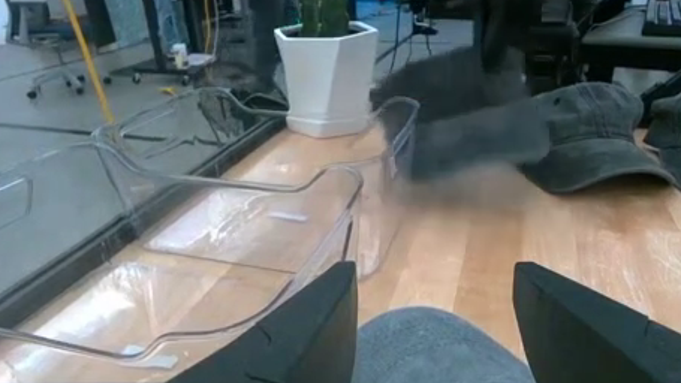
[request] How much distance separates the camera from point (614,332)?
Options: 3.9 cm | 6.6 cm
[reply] 6.6 cm
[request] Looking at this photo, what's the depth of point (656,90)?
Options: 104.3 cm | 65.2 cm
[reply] 65.2 cm
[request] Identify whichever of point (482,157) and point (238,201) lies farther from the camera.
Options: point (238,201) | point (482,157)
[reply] point (238,201)
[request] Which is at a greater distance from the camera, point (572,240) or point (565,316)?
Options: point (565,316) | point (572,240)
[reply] point (572,240)
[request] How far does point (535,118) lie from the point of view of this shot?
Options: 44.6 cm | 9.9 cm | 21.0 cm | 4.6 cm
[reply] 44.6 cm
